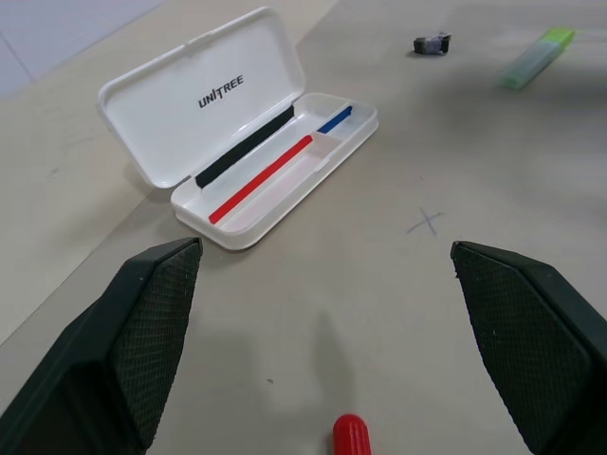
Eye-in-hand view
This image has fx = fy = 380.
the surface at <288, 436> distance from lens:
17 cm
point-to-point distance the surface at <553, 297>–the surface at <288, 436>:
15 cm
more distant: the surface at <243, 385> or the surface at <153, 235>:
the surface at <153, 235>
